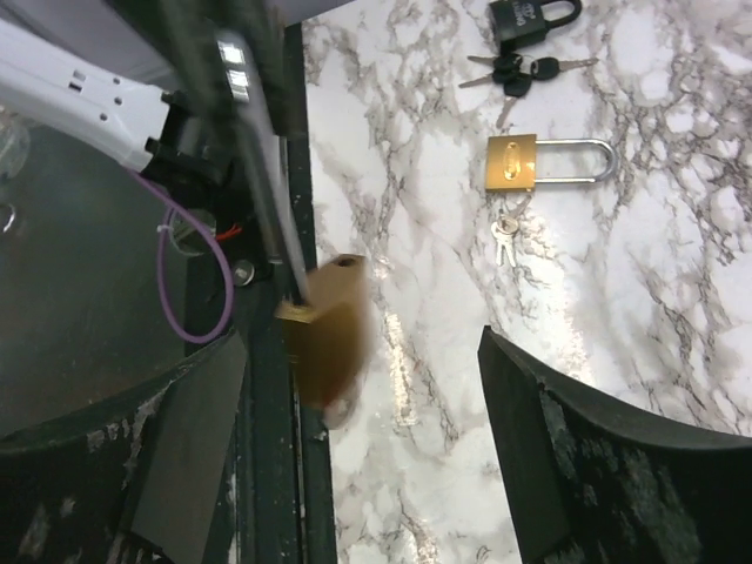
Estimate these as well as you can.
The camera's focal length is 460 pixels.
So how far away from us is the black padlock in this picture?
A. 256.3 centimetres
B. 144.5 centimetres
C. 81.5 centimetres
D. 46.0 centimetres
D
From fingertips to the key at x=544, y=69, what's the distance?
A. 42.4 centimetres
B. 74.2 centimetres
A
Lateral offset direction of the black padlock relative to the TCP: left or right?
A. left
B. right
B
